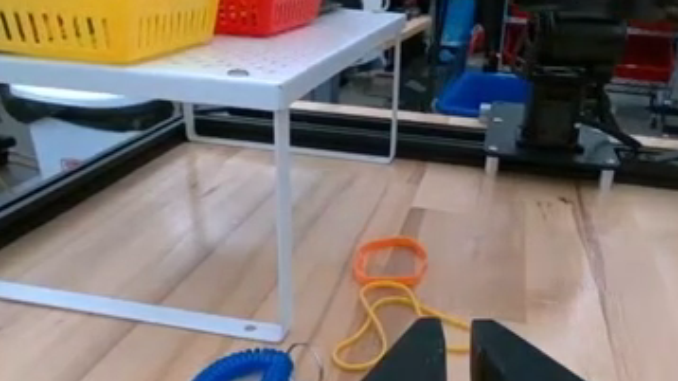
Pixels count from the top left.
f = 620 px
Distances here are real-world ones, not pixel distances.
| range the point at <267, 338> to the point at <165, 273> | 10.1 cm |
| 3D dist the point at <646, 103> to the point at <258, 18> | 353.2 cm |
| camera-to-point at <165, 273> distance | 39.2 cm |
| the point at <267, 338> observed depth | 32.4 cm |
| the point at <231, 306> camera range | 35.7 cm |
